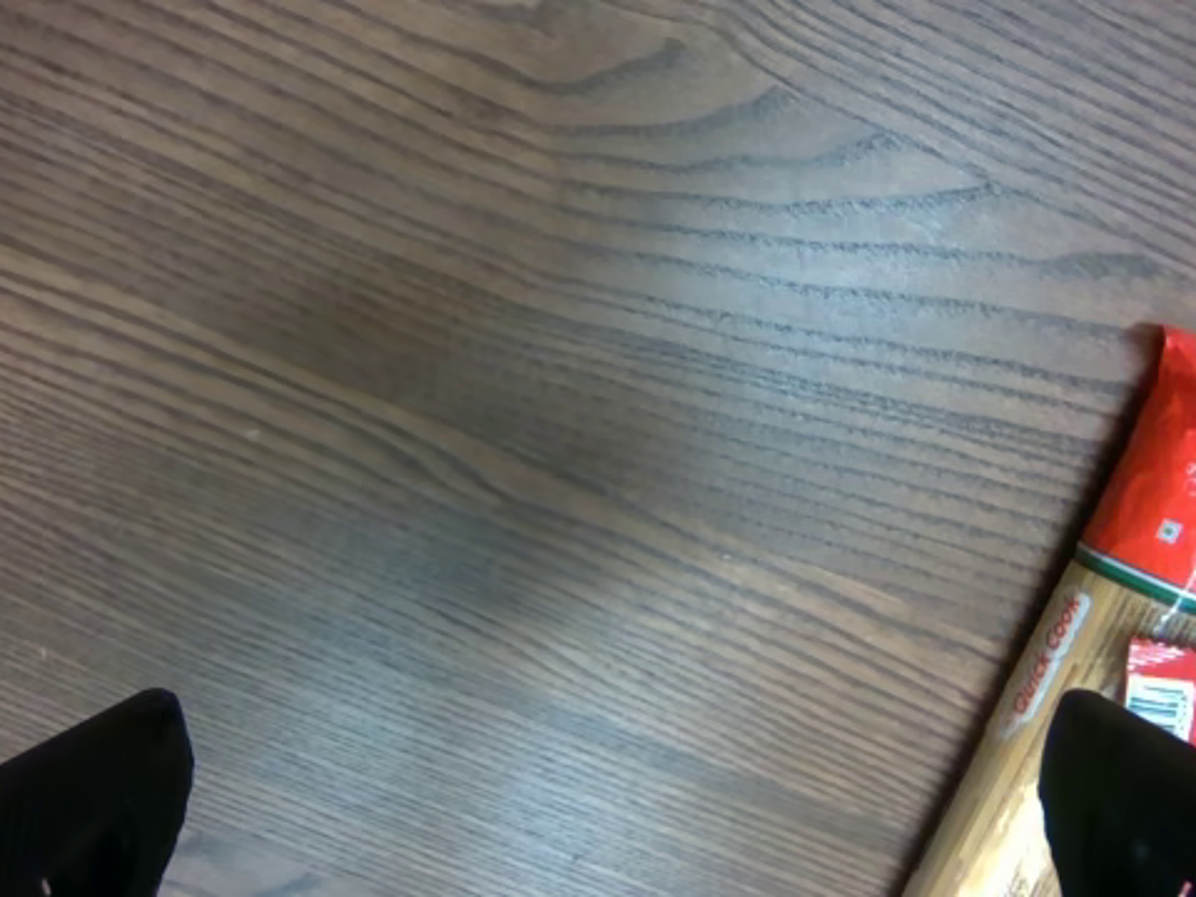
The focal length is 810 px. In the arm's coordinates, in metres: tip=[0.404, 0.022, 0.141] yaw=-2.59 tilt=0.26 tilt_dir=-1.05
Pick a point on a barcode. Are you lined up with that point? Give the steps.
Barcode: at (1162, 698)
Going straight down, the gripper lands at: (597, 468)
Gap right in the image ≈ 0.151 m
Gap up in the image ≈ -0.053 m
Image right, in the arm's axes = (cos(yaw), sin(yaw)) = (cos(-2.59), sin(-2.59)) = (-0.852, -0.524)
Image up, in the arm's axes = (-sin(yaw), cos(yaw)) = (0.524, -0.852)
Move = gap right × image right + gap up × image up = 0.151 × (-0.852, -0.524) + (-0.053) × (0.524, -0.852) = (-0.156, -0.034) m
Goal = tip + move = (0.404, 0.022) + (-0.156, -0.034) = (0.248, -0.012) m
Length of the move = √((-0.156)² + (-0.034)²) = 0.160 m
Lined up (within 0.02 m)? 0.160 ≥ 0.02, so no
